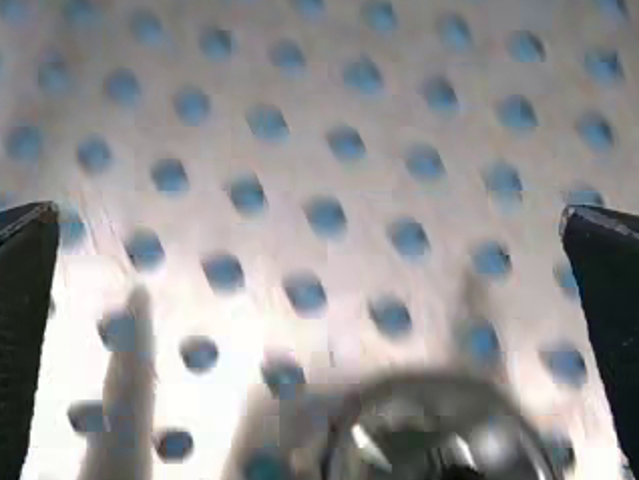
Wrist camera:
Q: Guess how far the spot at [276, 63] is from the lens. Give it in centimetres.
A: approximately 16.8 cm
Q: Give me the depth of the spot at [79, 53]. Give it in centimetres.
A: approximately 16.2 cm
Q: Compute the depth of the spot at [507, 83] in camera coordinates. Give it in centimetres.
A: approximately 17.4 cm
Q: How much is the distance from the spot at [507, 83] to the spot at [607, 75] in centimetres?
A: approximately 2.3 cm
